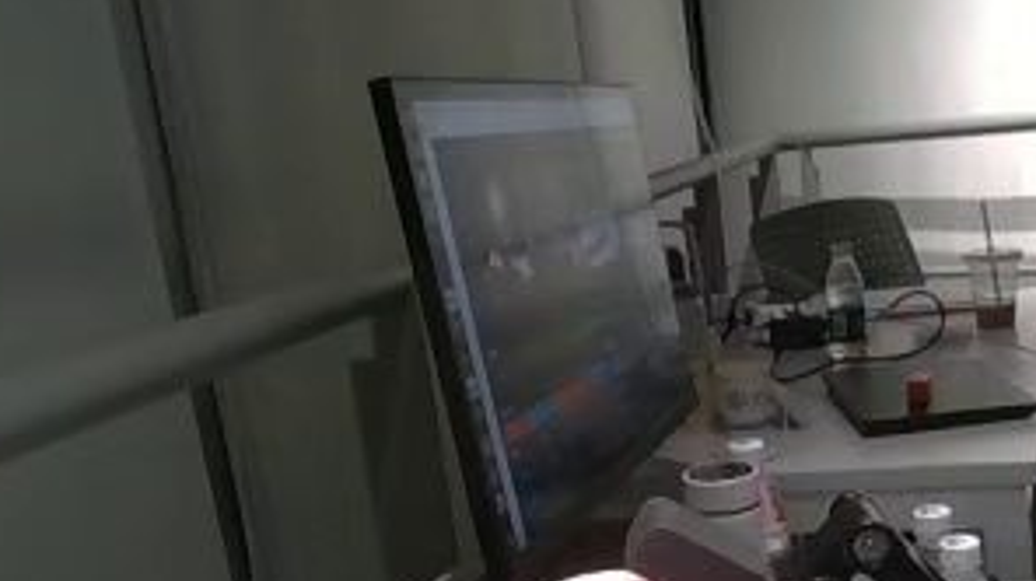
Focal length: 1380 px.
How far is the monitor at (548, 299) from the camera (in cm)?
111.7
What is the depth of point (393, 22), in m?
1.69
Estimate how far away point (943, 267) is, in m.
3.07
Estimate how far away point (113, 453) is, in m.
1.15
